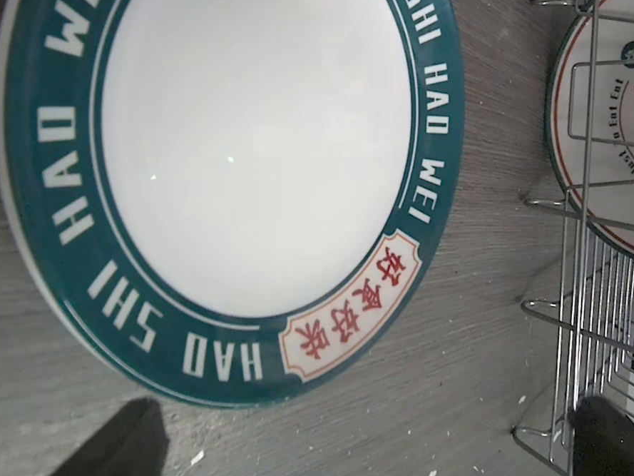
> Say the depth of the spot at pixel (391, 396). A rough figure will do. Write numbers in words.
thirty centimetres
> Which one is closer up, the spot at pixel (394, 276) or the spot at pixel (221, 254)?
the spot at pixel (221, 254)
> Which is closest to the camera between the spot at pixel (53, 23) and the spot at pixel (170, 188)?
the spot at pixel (53, 23)
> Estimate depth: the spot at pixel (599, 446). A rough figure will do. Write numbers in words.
eight centimetres
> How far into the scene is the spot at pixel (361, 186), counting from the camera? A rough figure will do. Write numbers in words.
twenty-three centimetres
